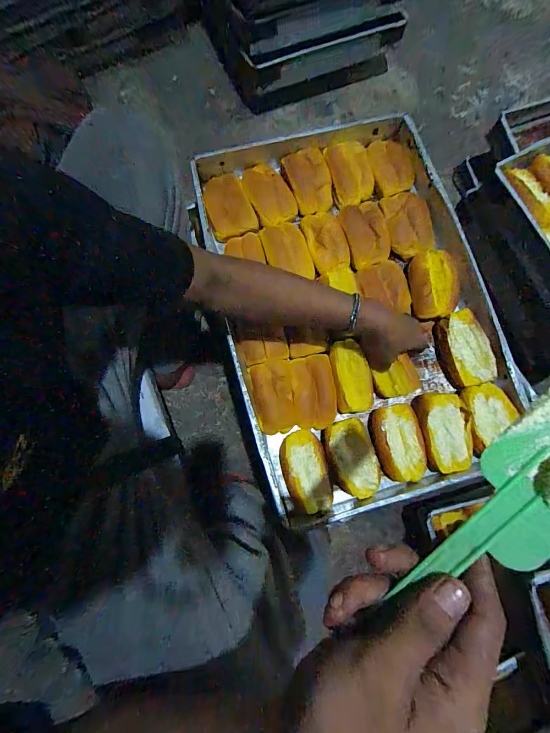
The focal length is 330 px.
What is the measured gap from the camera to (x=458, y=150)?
986 mm

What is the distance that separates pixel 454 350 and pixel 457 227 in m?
0.209

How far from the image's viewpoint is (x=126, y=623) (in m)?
0.297

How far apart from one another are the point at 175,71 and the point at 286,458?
1063 mm

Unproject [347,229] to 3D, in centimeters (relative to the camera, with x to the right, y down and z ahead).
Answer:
(13.0, -24.5, 58.7)

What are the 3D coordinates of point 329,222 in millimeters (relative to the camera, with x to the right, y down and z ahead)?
(98, -259, 591)

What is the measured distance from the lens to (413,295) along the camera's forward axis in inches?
22.12

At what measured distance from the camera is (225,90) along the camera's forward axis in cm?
88.8

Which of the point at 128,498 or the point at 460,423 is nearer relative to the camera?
the point at 128,498

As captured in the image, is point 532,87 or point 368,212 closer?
point 368,212

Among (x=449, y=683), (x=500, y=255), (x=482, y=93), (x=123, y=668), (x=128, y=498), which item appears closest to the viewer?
(x=449, y=683)

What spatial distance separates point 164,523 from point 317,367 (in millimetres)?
310

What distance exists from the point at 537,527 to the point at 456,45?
1.264 metres

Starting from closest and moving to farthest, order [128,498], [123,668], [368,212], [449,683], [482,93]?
[449,683]
[123,668]
[128,498]
[368,212]
[482,93]

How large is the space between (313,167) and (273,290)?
0.339 m

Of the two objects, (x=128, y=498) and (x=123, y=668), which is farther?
(x=128, y=498)

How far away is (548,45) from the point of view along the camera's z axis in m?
0.924

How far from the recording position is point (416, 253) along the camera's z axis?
0.581 meters

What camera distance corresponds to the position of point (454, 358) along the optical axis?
53.3 cm

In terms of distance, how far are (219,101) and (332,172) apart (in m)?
0.554

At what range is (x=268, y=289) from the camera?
0.418 m

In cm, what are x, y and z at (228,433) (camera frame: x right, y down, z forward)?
(-10.4, 14.9, 73.5)

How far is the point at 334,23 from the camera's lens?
792 millimetres
